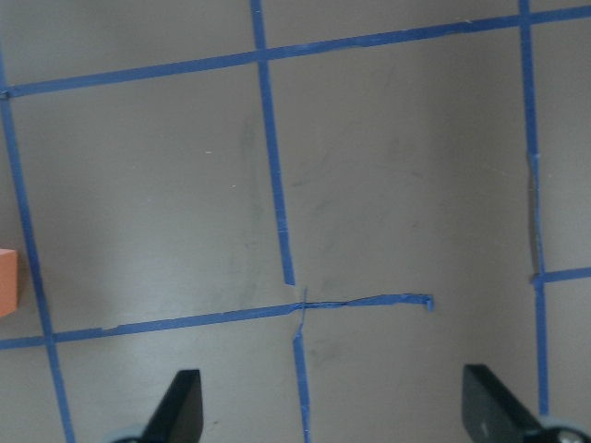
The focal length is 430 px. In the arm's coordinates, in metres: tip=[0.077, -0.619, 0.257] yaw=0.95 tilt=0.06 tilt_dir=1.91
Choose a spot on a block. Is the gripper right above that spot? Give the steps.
Block: pixel (9, 300)
Where the gripper would land: (303, 269)
Gap right in the image ≈ -0.282 m
Gap up in the image ≈ -0.021 m
Image right, in the arm's axes = (cos(yaw), sin(yaw)) = (cos(0.95), sin(0.95)) = (0.582, 0.813)
Image up, in the arm's axes = (-sin(yaw), cos(yaw)) = (-0.813, 0.582)
Move = gap right × image right + gap up × image up = -0.282 × (0.582, 0.813) + (-0.021) × (-0.813, 0.582) = (-0.147, -0.241) m
Goal = tip + move = (0.077, -0.619) + (-0.147, -0.241) = (-0.070, -0.860) m
Length of the move = √((-0.147)² + (-0.241)²) = 0.282 m
Lined up (within 0.02 m)? 0.282 ≥ 0.02, so no
